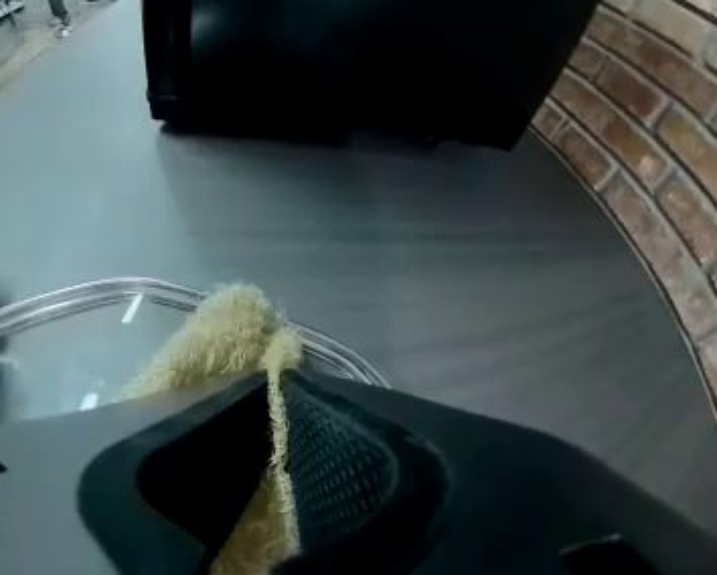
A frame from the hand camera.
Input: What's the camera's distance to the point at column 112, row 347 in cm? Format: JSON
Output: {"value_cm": 12.0}
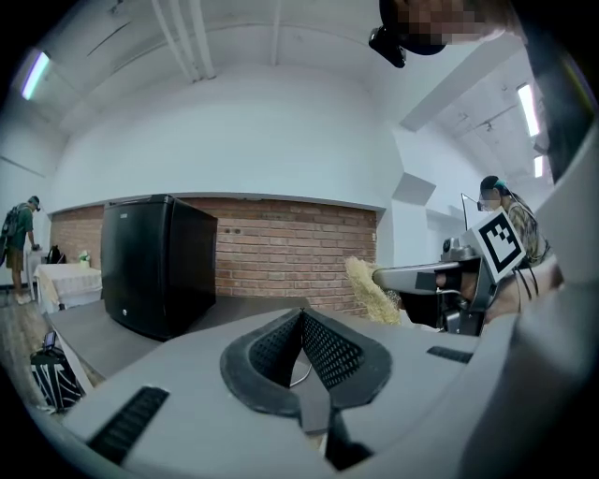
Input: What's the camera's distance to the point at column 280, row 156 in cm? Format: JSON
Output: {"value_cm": 85.6}
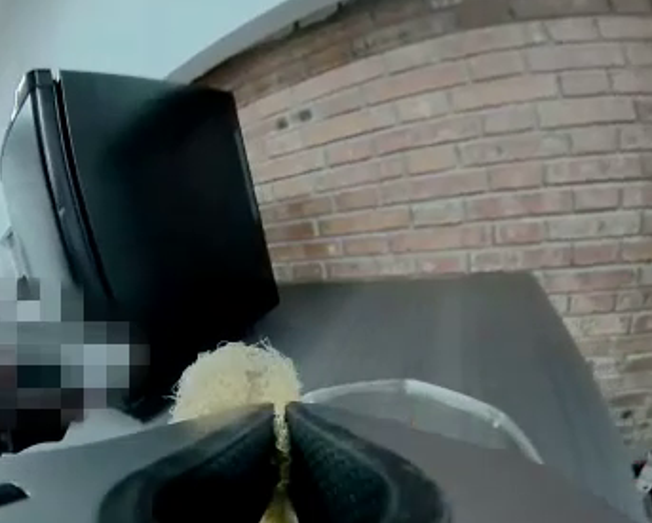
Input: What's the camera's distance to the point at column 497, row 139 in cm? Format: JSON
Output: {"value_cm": 55.6}
